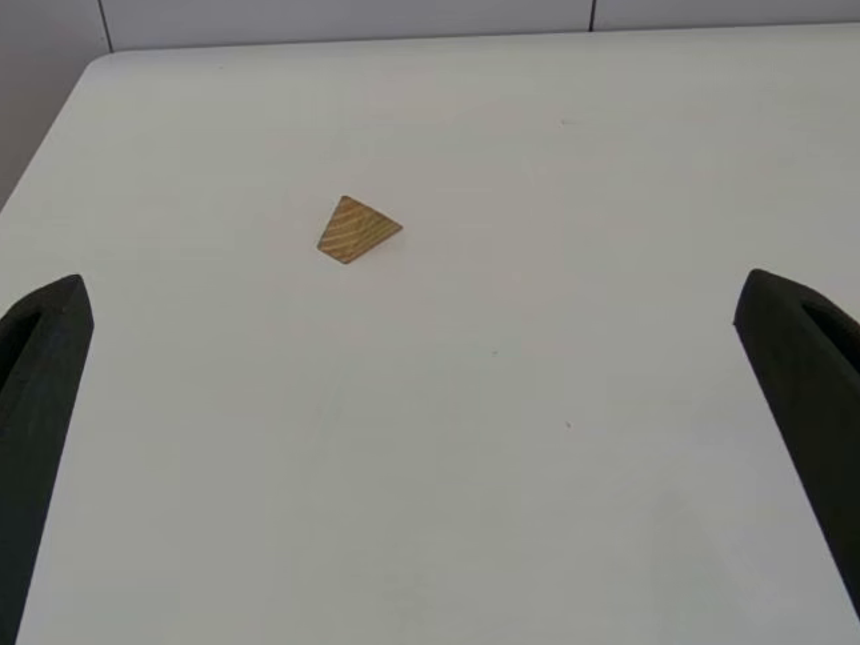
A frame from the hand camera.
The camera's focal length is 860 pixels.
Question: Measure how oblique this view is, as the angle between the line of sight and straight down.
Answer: Around 49 degrees.

